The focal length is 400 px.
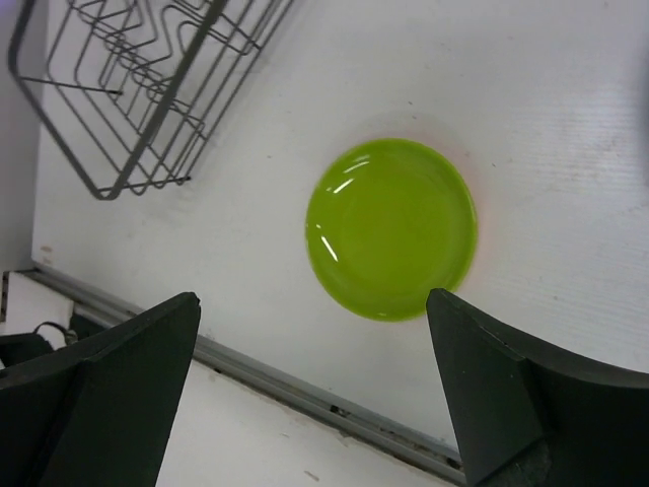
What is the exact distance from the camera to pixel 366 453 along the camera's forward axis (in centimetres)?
36.6

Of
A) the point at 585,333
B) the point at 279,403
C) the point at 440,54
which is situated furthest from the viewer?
the point at 279,403

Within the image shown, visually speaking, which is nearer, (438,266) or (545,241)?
(545,241)

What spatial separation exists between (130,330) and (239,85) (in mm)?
364

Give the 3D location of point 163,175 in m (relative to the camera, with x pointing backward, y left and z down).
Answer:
(-0.476, 0.194, -0.085)

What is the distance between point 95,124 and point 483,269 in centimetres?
52.2

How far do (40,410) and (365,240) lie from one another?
294 mm

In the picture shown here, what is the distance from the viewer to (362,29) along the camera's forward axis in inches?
13.66

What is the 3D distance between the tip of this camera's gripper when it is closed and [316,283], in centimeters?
23.5

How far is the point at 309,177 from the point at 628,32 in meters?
0.256

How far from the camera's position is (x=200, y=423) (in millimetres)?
470

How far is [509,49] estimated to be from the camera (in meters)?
0.292

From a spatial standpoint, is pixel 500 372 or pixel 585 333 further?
pixel 585 333

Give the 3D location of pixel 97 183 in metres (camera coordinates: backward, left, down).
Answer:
(-0.546, 0.314, -0.087)

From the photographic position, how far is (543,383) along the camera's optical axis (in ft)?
0.230

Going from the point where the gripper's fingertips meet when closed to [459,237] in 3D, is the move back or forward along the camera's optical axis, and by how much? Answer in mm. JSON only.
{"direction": "forward", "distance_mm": 158}

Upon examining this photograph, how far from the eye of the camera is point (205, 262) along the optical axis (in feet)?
1.489

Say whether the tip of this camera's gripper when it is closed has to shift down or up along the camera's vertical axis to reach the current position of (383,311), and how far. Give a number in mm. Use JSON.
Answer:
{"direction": "down", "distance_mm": 36}

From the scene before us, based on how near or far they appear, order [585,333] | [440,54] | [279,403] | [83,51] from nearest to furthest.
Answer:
[585,333], [440,54], [279,403], [83,51]

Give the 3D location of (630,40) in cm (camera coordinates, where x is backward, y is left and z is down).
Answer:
(-25.8, -19.7, -13.4)

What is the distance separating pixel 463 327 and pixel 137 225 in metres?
0.491

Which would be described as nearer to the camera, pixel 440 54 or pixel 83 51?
pixel 440 54

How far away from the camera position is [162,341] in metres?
0.116

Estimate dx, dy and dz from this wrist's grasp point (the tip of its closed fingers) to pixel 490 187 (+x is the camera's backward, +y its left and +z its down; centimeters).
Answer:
(-15.4, -13.0, -6.4)

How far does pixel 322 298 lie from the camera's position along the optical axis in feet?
1.251

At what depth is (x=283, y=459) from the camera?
0.412 m

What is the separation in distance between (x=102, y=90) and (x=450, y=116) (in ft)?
1.422
